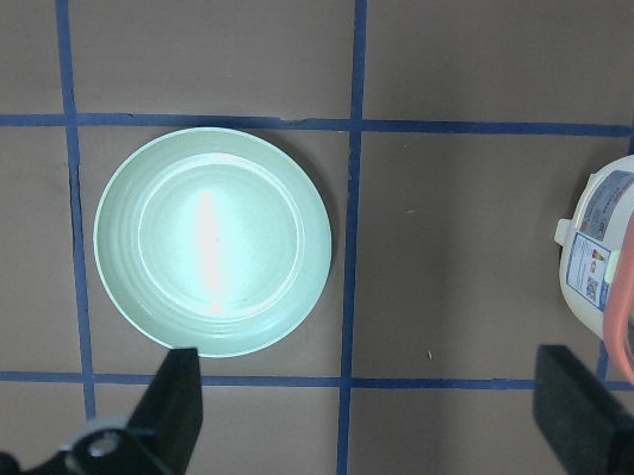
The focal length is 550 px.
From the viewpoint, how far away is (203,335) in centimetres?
49.3

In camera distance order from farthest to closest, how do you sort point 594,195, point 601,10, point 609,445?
point 601,10, point 594,195, point 609,445

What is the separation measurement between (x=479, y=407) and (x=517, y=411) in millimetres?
36

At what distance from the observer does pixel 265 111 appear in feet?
1.537

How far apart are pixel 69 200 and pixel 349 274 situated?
0.830 ft

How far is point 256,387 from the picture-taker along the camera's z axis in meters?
0.508

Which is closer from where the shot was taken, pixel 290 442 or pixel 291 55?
pixel 291 55

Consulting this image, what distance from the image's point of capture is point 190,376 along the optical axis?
0.459ft

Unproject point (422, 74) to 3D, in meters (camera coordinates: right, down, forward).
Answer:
(0.089, -0.139, 0.464)

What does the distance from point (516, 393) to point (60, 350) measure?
41.9 cm

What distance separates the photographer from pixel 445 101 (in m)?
0.468

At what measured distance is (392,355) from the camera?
0.504 meters

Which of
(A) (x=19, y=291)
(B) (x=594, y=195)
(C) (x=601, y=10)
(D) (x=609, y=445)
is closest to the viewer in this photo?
(D) (x=609, y=445)

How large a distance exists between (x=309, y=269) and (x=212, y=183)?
112mm

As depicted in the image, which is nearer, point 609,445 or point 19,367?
point 609,445

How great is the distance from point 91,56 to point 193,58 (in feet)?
0.282

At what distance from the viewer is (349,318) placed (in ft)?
1.636

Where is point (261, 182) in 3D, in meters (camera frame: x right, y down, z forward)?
(-0.048, -0.047, 0.474)

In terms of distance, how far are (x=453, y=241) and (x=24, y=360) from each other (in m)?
0.402

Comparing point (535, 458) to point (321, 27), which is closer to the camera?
point (321, 27)

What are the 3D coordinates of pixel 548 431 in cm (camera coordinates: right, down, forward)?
(6.0, 5.0, 14.2)

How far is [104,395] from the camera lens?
20.07 inches

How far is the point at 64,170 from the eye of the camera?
18.77 inches
